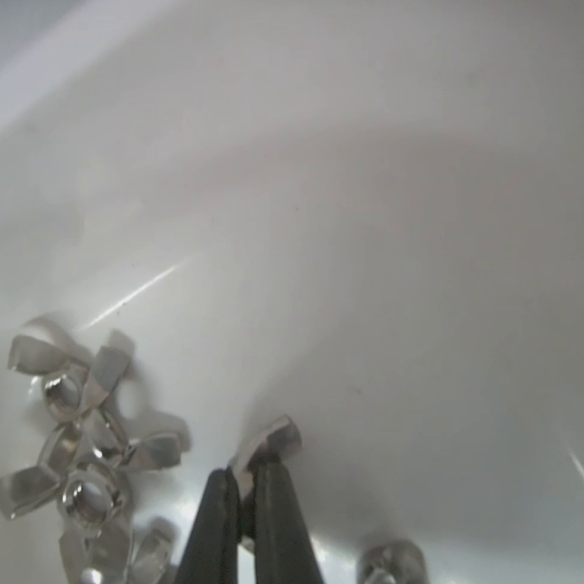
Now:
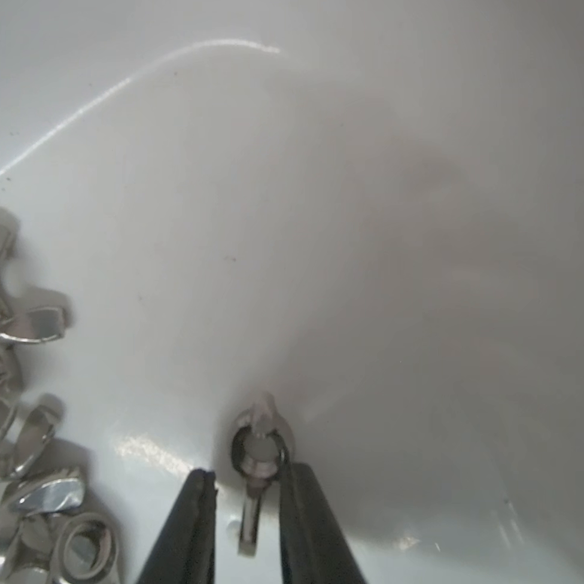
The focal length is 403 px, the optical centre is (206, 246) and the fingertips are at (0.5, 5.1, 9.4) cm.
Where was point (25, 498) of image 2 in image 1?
out of view
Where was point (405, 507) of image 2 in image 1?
out of view
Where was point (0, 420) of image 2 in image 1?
[123, 554]
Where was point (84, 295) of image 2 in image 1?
[199, 419]
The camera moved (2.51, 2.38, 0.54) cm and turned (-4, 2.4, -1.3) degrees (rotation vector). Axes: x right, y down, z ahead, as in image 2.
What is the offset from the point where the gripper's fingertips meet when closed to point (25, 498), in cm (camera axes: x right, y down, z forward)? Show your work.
Same point in image 1: out of view, so can't triangulate
Depth ≈ 10.7 cm
Right of the camera ≈ -4.9 cm
Down from the camera ≈ 6.2 cm
Offset = (right, down, depth) − fingertips = (-4.9, 6.2, 10.7) − (0.5, 5.1, 9.4) = (-5.4, 1.1, 1.3) cm
Would closing now pinch that exact spot? no
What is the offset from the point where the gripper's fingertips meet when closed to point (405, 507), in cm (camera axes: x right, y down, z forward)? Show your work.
Same point in image 1: out of view, so can't triangulate
Depth ≈ 9.6 cm
Right of the camera ≈ 4.7 cm
Down from the camera ≈ 5.8 cm
Offset = (right, down, depth) − fingertips = (4.7, 5.8, 9.6) − (0.5, 5.1, 9.4) = (4.2, 0.7, 0.2) cm
Would closing now pinch that exact spot? maybe
